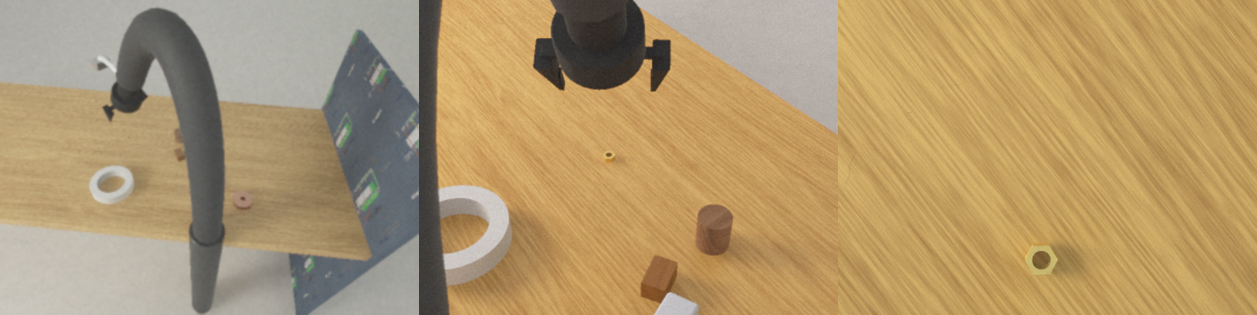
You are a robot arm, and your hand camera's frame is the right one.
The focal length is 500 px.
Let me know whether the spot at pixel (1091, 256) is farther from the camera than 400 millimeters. No
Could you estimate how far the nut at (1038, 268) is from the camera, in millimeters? 229 millimeters from the camera.
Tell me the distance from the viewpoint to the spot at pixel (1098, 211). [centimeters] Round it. About 23 centimeters.
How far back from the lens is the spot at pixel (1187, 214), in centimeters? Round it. 23 centimeters from the camera.
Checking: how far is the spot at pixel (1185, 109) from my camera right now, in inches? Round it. 9 inches or so.
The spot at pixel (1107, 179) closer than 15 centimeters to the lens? No
